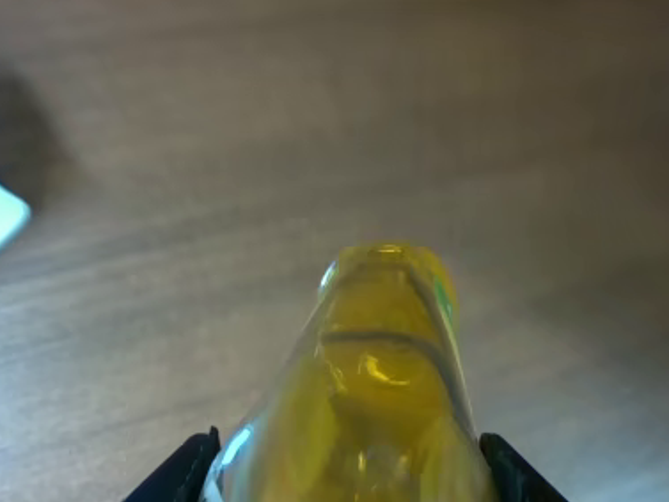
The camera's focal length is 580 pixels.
**Report the depth value at point (164, 215). Give it in cm. Round it.**
about 36 centimetres

**I'd like the distance from the camera to point (59, 357). Give it in cm. Round it.**
about 35 centimetres

**Point (668, 100) and point (206, 424): which is further from the camera?**
point (668, 100)

**At what distance from the camera does point (362, 204) appear? Give it in cm. Round it.**
about 38 centimetres

**How far is point (20, 478) from me, looking through this camera? Give it in cm. Round it.**
about 34 centimetres

**Point (318, 279) — depth? Give it in cm. Round it.**
about 37 centimetres

